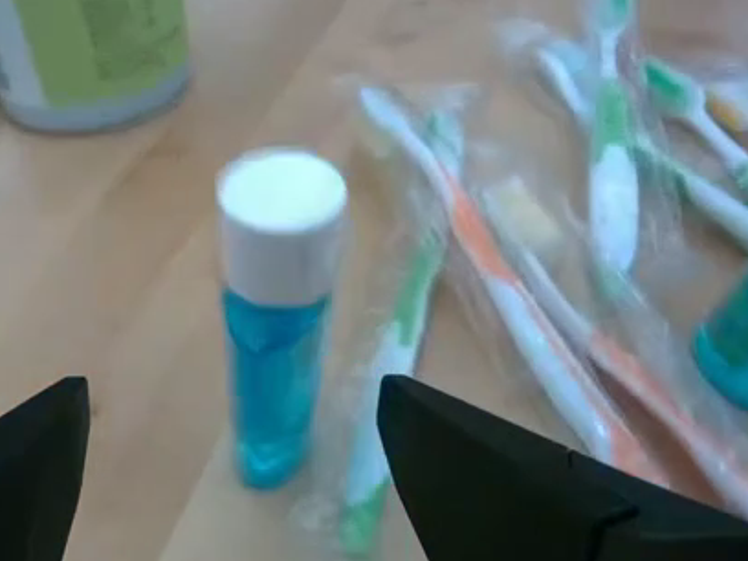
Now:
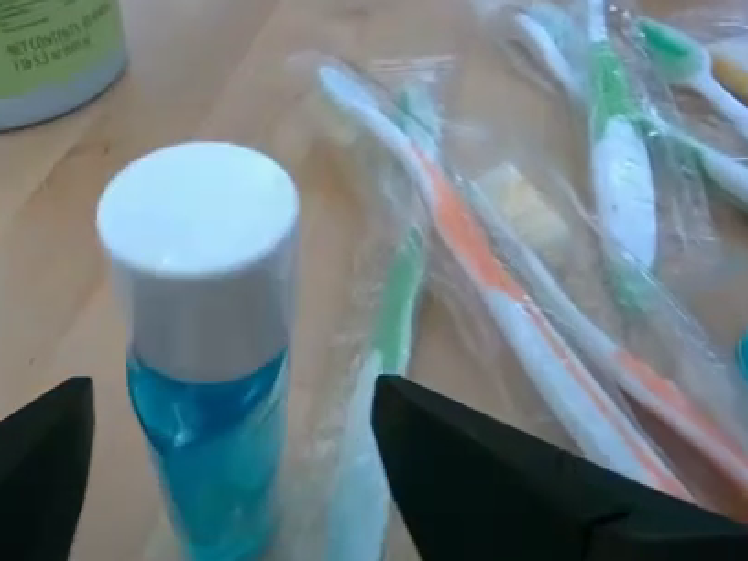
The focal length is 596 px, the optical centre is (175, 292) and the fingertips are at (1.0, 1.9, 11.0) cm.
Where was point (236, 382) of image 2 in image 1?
[296, 309]
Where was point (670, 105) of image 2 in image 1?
[661, 135]
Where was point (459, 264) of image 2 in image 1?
[468, 258]
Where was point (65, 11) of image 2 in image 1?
[144, 33]
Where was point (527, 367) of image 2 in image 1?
[515, 337]
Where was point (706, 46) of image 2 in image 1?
[702, 86]
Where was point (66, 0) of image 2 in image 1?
[147, 24]
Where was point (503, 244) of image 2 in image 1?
[506, 244]
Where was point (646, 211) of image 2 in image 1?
[629, 223]
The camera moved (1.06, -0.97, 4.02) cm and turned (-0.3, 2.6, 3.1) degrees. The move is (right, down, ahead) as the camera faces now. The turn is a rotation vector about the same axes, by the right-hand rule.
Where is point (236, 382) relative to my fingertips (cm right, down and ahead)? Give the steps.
Match in image 1: (296, 309)
Lens distortion: small
Without the rotation = (296, 309) rotated by (0.3, -2.6, -3.1) degrees = (269, 300)
Disparity in y = 300 - 382 = -82 px
Pixels from centre = 300 - 292 = 8 px
Depth = (focal length * move down - pixels from centre * move ahead) / disparity = (596 * (-0.97) - 8 * 4.02) / (-82) = (-578.12 - 32.16) / (-82) = -610.28 / (-82) = 7.4 cm
Right of the camera = (x - centre x) * depth / focal length = (236 - 175) * 7.4 / 596 = 0.8 cm
Down from the camera = (y - centre y) * depth / focal length = (382 - 292) * 7.4 / 596 = 1.1 cm
From the fingertips = (right, down, depth) - fingertips = (0.8, 1.1, 7.4) - (1.0, 1.9, 11.0) = (-0.2, -0.8, -3.6) cm
Would closing now pinch that exact spot? no
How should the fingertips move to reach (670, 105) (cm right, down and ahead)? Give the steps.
Match in image 1: (661, 135)
Lens distortion: small
Without the rotation = (661, 135) rotated by (0.3, -2.6, -3.1) degrees = (609, 113)
Disparity in x = 609 - 670 = -61 px
Pixels from centre = 609 - 175 = 434 px
Depth = (focal length * move right - pixels from centre * move ahead) / disparity = (596 * 1.06 - 434 * 4.02) / (-61) = (631.76 - 1744.68) / (-61) = -1112.92 / (-61) = 18.2 cm
Right of the camera ~ 15.3 cm
Down from the camera ~ -5.8 cm
From the fingertips = (right, down, depth) - fingertips = (15.3, -5.8, 18.2) - (1.0, 1.9, 11.0) = (14.3, -7.7, 7.2) cm
Would closing now pinch that exact spot? no
